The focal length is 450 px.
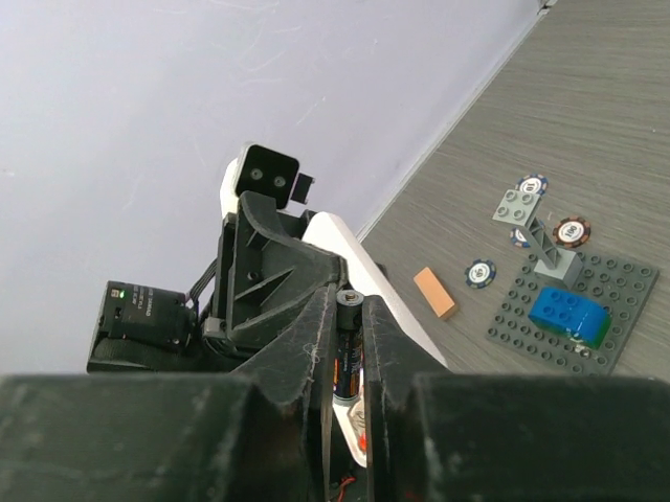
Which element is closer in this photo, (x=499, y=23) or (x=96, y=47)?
(x=96, y=47)

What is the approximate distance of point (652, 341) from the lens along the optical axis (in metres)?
0.387

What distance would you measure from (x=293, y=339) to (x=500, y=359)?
426mm

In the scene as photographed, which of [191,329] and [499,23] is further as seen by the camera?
[499,23]

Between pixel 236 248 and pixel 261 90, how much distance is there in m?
0.419

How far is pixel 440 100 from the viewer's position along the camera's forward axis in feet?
2.543

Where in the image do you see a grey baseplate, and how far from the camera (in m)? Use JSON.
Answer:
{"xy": [624, 288], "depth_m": 0.417}

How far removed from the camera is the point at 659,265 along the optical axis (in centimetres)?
41.5

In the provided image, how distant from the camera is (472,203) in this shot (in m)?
0.609

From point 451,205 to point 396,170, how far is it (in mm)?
187

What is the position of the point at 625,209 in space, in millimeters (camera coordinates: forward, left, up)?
(464, -310, 44)

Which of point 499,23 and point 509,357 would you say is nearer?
point 509,357

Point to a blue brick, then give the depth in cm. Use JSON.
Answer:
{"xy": [566, 313], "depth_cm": 39.9}

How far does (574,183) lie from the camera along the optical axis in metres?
0.522

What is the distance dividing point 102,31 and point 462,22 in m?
0.532

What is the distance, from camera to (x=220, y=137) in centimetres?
63.3

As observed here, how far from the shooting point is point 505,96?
67.6cm

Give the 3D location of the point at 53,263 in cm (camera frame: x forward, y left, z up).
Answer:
(60.3, 36.4, -1.6)

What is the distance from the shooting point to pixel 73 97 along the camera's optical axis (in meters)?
0.539
